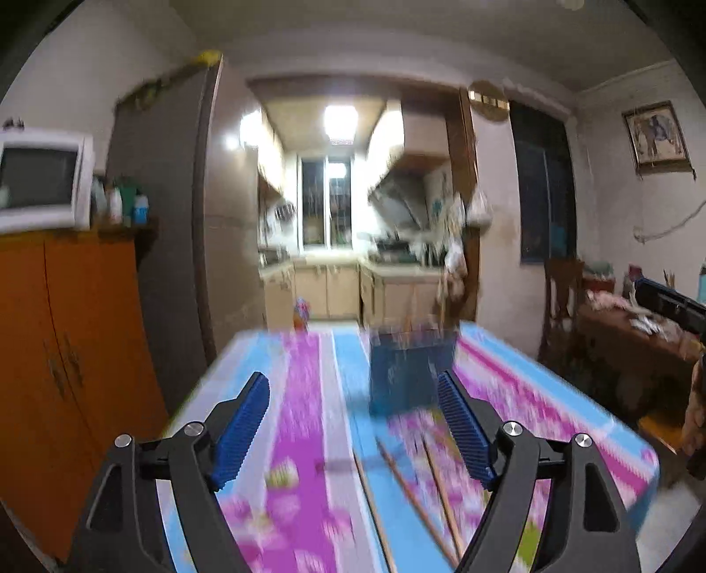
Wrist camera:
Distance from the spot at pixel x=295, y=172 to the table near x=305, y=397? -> 3.603 m
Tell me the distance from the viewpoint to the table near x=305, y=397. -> 0.479 m
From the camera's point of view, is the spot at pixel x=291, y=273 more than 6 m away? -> nope
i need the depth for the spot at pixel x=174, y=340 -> 0.863 m
